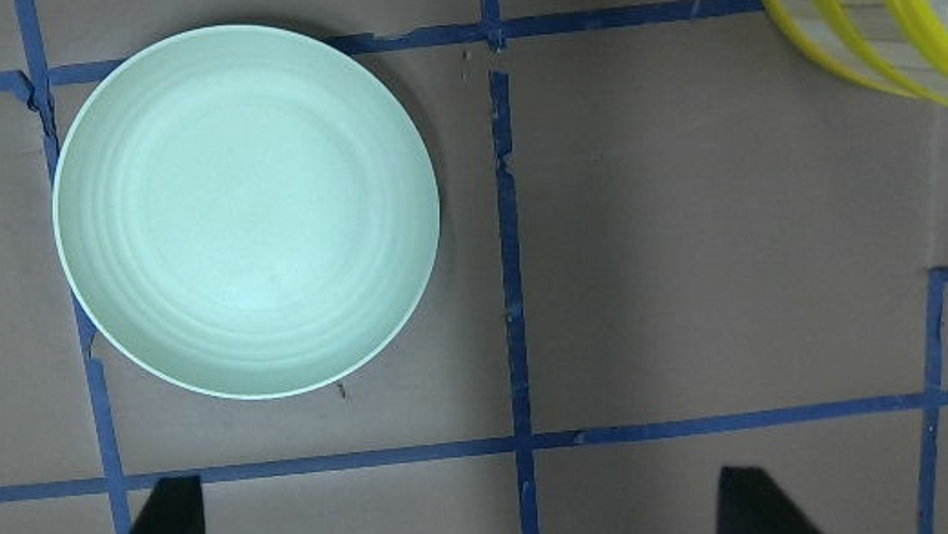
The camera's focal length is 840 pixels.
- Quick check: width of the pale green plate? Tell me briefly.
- The pale green plate: about 19.9 cm.
